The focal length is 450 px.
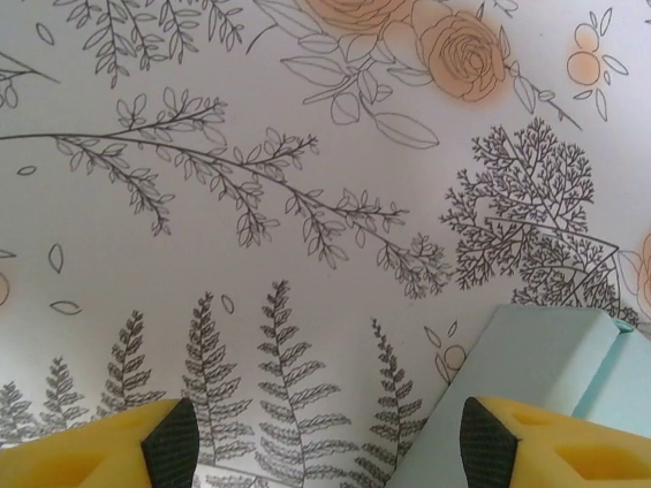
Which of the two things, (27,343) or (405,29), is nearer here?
(27,343)

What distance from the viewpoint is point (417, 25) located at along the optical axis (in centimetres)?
13.3

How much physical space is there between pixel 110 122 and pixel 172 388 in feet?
0.23

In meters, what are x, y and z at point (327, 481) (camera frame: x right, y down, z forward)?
(0.001, 0.066, 0.122)

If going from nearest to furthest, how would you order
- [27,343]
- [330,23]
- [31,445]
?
[31,445]
[27,343]
[330,23]

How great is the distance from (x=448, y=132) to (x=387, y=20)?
0.121 ft

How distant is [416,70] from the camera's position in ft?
0.43

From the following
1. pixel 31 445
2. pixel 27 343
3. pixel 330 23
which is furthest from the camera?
pixel 330 23

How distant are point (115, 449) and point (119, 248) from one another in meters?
0.06

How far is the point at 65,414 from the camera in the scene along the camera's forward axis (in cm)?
10.7

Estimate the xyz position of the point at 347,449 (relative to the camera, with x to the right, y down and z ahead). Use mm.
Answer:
(6, 58, 124)

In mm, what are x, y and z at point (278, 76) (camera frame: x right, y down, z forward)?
(-13, -46, 123)

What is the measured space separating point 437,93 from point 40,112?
0.11 meters

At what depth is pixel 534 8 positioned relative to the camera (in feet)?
0.47

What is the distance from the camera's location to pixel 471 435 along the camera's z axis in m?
0.09

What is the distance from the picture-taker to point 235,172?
119 millimetres

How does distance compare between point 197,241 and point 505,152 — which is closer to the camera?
point 197,241

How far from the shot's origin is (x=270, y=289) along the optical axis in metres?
0.12

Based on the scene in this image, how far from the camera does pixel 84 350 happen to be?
109 mm

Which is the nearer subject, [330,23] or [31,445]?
[31,445]

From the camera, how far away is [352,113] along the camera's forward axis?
5.02 inches

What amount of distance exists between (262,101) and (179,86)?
0.071 ft
